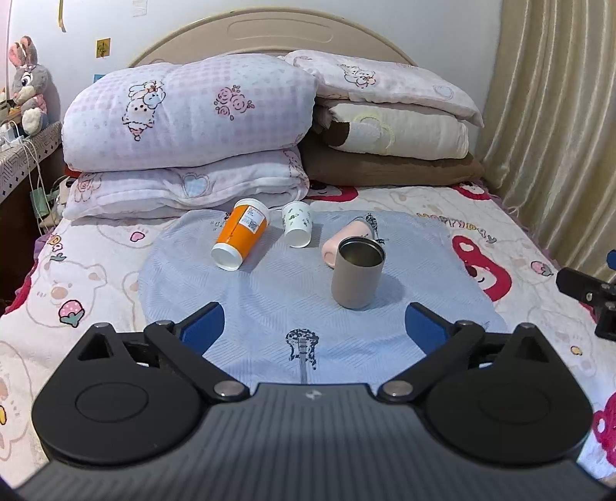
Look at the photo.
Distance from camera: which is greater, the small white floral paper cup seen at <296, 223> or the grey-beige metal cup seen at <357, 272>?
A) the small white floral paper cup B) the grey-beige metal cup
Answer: A)
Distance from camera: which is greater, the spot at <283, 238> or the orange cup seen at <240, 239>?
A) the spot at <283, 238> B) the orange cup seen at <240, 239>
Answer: A)
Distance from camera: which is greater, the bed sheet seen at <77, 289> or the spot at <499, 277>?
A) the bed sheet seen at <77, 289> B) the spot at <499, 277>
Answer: B)
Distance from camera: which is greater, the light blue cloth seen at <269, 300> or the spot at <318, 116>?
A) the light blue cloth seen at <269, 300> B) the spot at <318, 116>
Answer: B)
